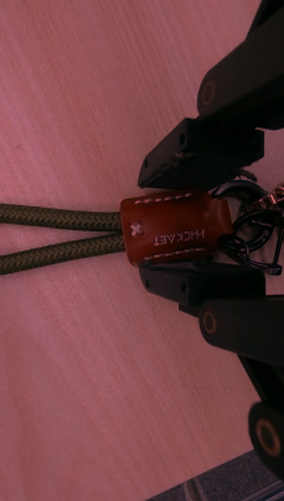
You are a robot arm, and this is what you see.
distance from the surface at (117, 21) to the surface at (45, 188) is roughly 74 millimetres
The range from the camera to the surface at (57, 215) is 112 millimetres.
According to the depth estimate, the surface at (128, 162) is 115 millimetres from the camera.
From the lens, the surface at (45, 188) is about 113 millimetres away.
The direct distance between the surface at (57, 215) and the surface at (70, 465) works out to 99 millimetres.
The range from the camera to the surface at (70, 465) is 113 millimetres.
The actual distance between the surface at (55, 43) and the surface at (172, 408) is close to 154 millimetres.
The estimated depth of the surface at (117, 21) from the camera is 114 millimetres.
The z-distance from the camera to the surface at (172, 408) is 117 millimetres.
